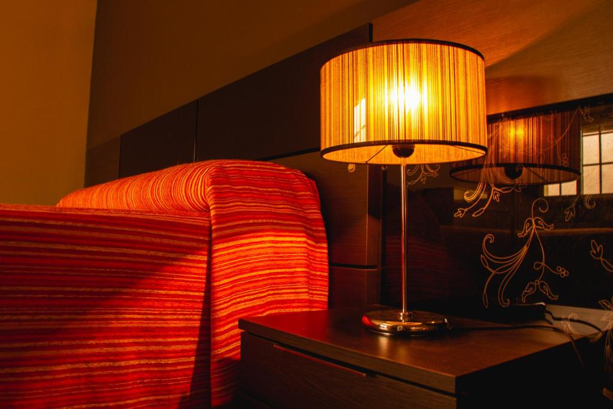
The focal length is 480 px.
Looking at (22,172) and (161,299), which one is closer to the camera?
(161,299)

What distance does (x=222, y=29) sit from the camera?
2373mm

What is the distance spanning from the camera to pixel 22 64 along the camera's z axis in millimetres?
3680

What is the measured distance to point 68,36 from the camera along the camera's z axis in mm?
3984

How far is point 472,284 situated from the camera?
3.62ft

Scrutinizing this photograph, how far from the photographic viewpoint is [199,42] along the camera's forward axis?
2570 mm

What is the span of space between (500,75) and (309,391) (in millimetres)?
791

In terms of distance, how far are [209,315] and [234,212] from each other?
260mm

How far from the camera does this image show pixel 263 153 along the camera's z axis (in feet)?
6.01

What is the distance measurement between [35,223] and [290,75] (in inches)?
41.4

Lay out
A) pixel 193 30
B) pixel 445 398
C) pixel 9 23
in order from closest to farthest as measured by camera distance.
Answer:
pixel 445 398, pixel 193 30, pixel 9 23

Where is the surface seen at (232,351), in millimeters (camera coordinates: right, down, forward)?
(-174, 347, 1126)

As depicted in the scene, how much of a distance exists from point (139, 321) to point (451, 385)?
2.25 feet

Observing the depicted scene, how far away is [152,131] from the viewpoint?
2793 mm

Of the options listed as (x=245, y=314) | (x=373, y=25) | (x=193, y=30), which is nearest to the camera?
(x=245, y=314)

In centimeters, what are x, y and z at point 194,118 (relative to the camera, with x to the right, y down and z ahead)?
(-55, -42, 235)

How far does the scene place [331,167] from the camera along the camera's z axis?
57.7 inches

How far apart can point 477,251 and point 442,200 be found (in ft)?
0.51

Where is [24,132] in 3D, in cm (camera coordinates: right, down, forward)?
(-216, -56, 366)

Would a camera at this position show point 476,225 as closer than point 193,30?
Yes

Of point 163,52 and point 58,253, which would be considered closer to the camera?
point 58,253

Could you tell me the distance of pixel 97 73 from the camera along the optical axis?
13.0 ft

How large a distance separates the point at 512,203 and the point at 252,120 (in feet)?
3.81
